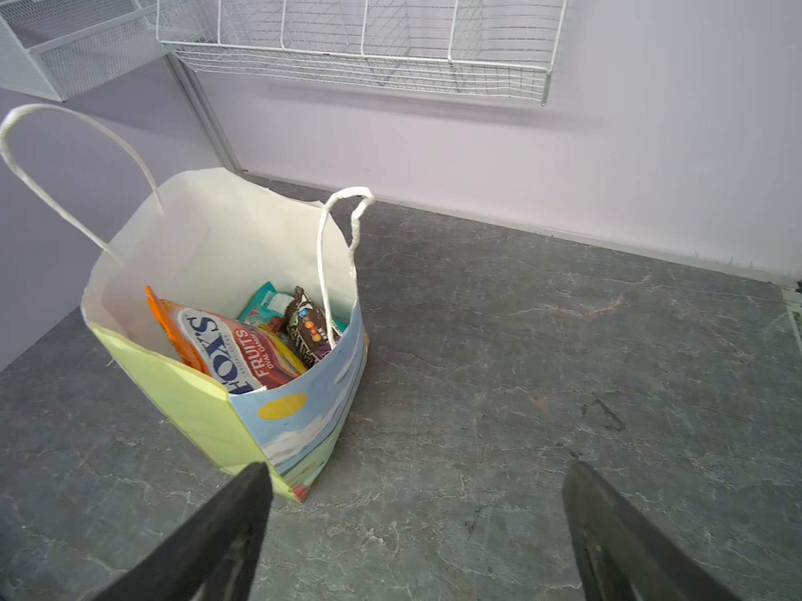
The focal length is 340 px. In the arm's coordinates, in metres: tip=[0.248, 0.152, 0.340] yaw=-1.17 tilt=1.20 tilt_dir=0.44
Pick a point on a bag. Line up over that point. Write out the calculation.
Bag: pixel (215, 236)
Where the gripper would land: (442, 582)
Error right in the image ≈ -0.207 m
Error up in the image ≈ 0.232 m
Image right, in the arm's axes = (cos(yaw), sin(yaw)) = (cos(-1.17), sin(-1.17)) = (0.390, -0.921)
Image up, in the arm's axes = (-sin(yaw), cos(yaw)) = (0.921, 0.390)
Move = error right × image right + error up × image up = -0.207 × (0.390, -0.921) + 0.232 × (0.921, 0.390) = (0.133, 0.281) m
New position = tip + move = (0.248, 0.152) + (0.133, 0.281) = (0.381, 0.433) m
Distance to move = √(0.133² + 0.281²) = 0.311 m
Lined up already (within 0.02 m)? 0.311 ≥ 0.02, so no
